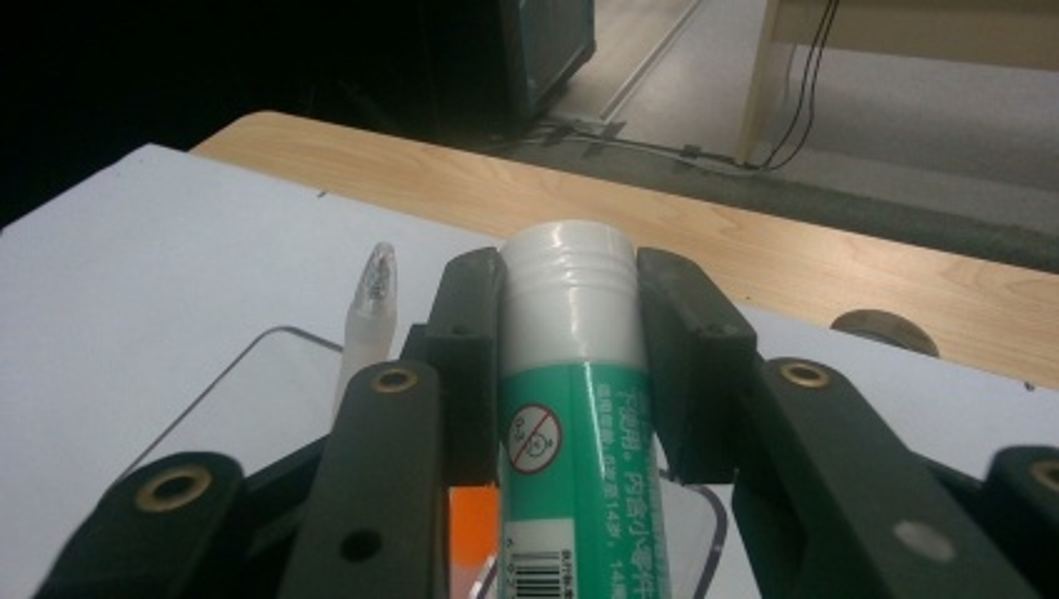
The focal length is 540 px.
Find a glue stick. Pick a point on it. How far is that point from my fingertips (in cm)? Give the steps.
Where the fingertips would meet: pixel (571, 340), depth ≈ 11.2 cm
Glue stick: pixel (583, 537), depth ≈ 6.4 cm
Ahead = object depth - fingertip depth = 6.4 - 11.2 = -4.8 cm
Right of the fingertips ≈ -0.2 cm
Down from the fingertips ≈ 2.0 cm
Total distance = √(ahead² + right² + down²) = √((-4.8)² + (-0.2)² + 2.0²) = 5.2 cm
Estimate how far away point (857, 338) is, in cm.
25.2
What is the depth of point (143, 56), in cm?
102.4
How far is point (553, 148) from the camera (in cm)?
163.0
